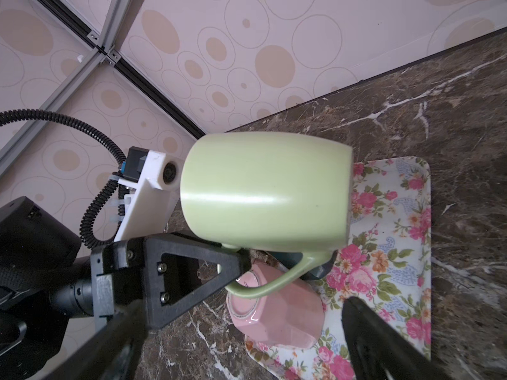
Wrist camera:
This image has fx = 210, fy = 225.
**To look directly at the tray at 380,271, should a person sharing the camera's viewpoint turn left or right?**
right

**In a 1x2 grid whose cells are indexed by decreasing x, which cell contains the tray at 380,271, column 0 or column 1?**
column 0

